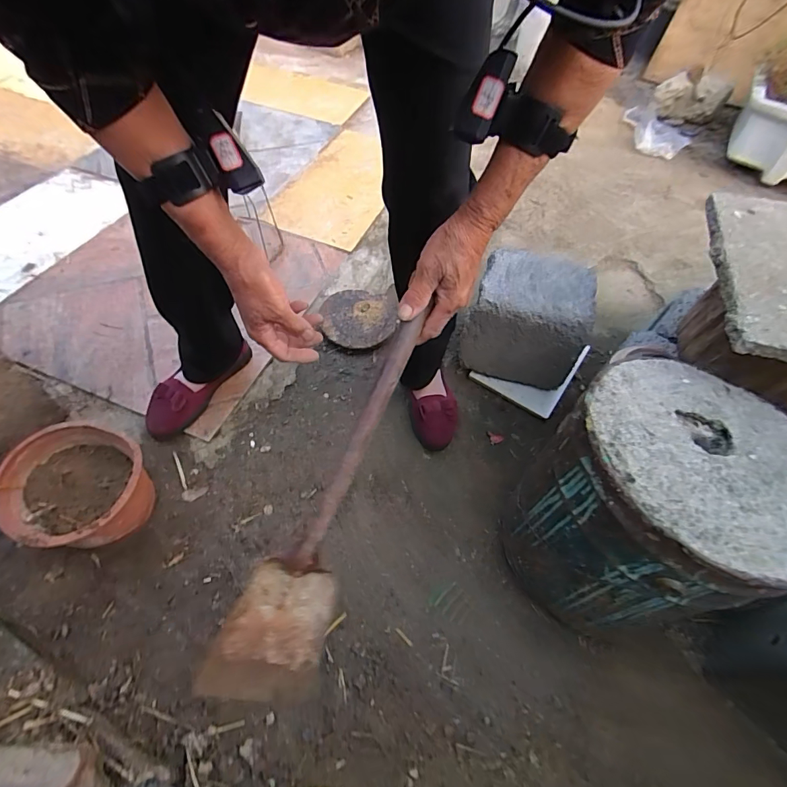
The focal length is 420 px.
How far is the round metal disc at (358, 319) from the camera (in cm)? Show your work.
Endpoints: (318, 312), (396, 312)
True size ≈ 18.4 cm
Size in pixels = 396 - 318 = 78 px
Distance from the camera = focal length * true size / size in pixels = 420 * 18.4 / 78 = 99.1 cm
